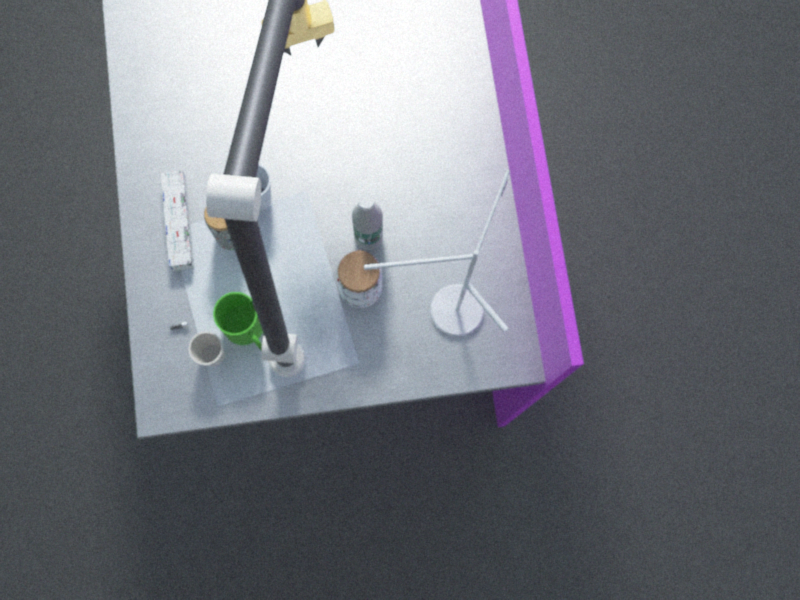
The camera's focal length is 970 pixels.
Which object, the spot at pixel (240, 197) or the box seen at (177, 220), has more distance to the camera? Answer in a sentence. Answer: In terms of distance to the camera, between the spot at pixel (240, 197) and the box seen at (177, 220) the larger belongs to the box seen at (177, 220).
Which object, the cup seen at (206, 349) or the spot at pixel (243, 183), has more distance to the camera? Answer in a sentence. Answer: In terms of distance to the camera, between the cup seen at (206, 349) and the spot at pixel (243, 183) the larger belongs to the cup seen at (206, 349).
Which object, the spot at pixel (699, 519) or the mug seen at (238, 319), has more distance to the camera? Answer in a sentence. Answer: In terms of distance to the camera, between the spot at pixel (699, 519) and the mug seen at (238, 319) the larger belongs to the spot at pixel (699, 519).
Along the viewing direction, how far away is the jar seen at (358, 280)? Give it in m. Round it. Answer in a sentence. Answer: The estimated depth of the jar seen at (358, 280) from the camera is 1.8 meters.
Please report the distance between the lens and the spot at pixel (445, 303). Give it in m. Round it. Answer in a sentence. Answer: From the viewpoint of this photo, the spot at pixel (445, 303) is 1.9 meters away.
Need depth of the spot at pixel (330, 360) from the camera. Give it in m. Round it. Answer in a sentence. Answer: The distance from the camera to the spot at pixel (330, 360) is 1.9 meters.
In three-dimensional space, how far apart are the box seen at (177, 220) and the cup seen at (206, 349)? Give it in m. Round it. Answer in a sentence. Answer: The 3D distance between the box seen at (177, 220) and the cup seen at (206, 349) comes to 0.3 meters.
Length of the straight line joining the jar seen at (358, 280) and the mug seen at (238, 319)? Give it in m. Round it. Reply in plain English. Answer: Straight-line distance, the jar seen at (358, 280) to the mug seen at (238, 319): 0.3 meters.
